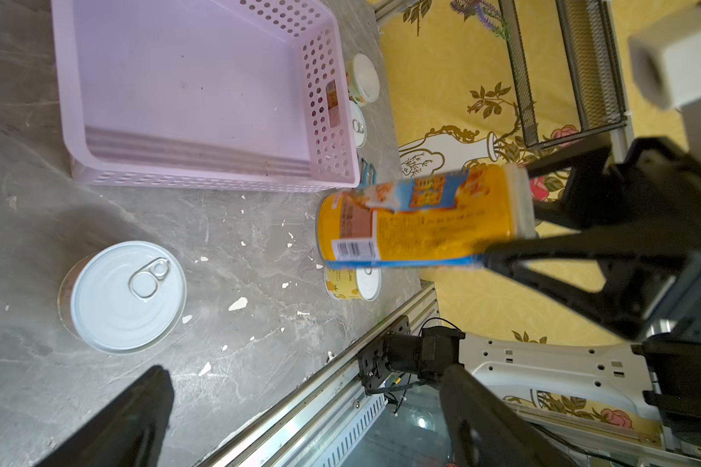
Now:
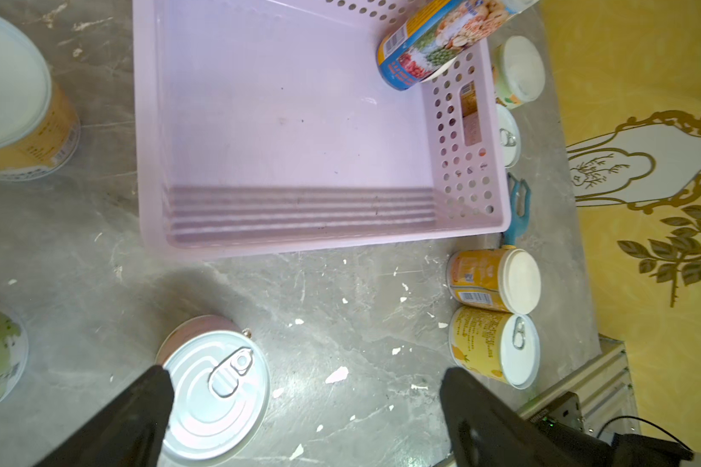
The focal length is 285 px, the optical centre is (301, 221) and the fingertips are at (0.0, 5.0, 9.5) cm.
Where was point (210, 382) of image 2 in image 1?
[131, 284]
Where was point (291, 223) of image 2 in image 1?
[195, 165]
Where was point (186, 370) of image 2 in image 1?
[106, 274]
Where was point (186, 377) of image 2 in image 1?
[107, 279]
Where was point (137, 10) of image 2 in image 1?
out of view
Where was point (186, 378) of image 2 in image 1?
[107, 280]
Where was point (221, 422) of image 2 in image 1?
[142, 318]
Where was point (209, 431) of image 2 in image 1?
[131, 326]
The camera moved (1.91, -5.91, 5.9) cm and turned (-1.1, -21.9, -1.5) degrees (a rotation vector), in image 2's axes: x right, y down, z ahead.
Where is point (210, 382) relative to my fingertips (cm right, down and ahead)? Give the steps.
Same point in image 1: (131, 284)
Lens distortion: small
With the camera's turn undone = (131, 284) rotated by (1.1, 21.9, 1.5) degrees = (255, 268)
Parallax in y = 268 - 382 = -114 px
Pixels from centre = 268 - 221 = 47 px
Depth = (focal length · move down - pixels from centre · move ahead) / parallax = (285 · (-5.91) - 47 · 5.9) / (-114) = (-1684.35 - 277.3) / (-114) = -1961.65 / (-114) = 17.2 cm
Right of the camera ≈ -5.5 cm
Down from the camera ≈ 9.1 cm
Offset = (right, down, depth) - fingertips = (-5.5, 9.1, 17.2) - (0.0, 5.0, 9.5) = (-5.5, 4.1, 7.7) cm
Between the fingers? no
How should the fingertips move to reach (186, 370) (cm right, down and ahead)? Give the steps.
Same point in image 1: (106, 274)
Lens distortion: small
With the camera's turn undone = (106, 274) rotated by (1.1, 21.9, 1.5) degrees = (237, 258)
Parallax in y = 258 - 370 = -112 px
Pixels from centre = 258 - 221 = 37 px
Depth = (focal length · move down - pixels from centre · move ahead) / parallax = (285 · (-5.91) - 37 · 5.9) / (-112) = (-1684.35 - 218.3) / (-112) = -1902.65 / (-112) = 17.0 cm
Right of the camera ≈ -6.9 cm
Down from the camera ≈ 8.4 cm
Offset = (right, down, depth) - fingertips = (-6.9, 8.4, 17.0) - (0.0, 5.0, 9.5) = (-6.9, 3.4, 7.5) cm
Between the fingers? no
